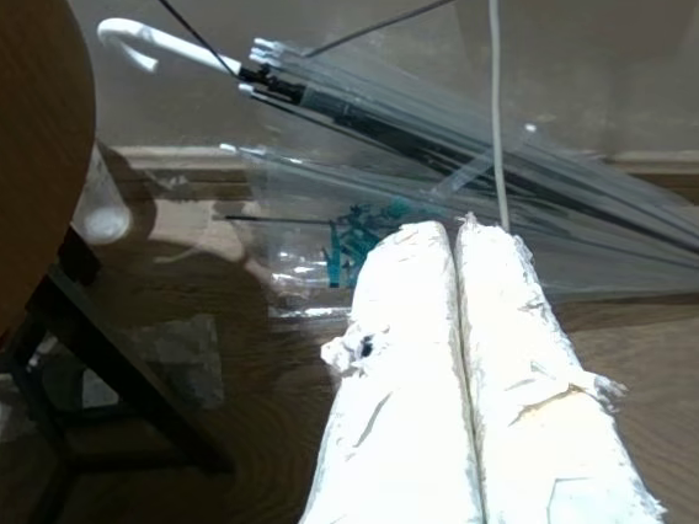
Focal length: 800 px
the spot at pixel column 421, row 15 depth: 66.9cm.
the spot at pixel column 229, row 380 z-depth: 79.9cm.
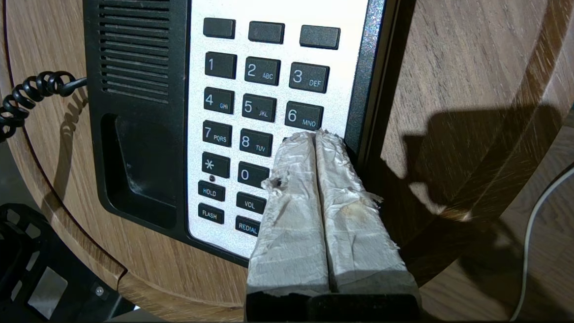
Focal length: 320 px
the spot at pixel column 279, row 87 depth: 13.0cm.
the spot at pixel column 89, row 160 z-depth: 24.3cm.
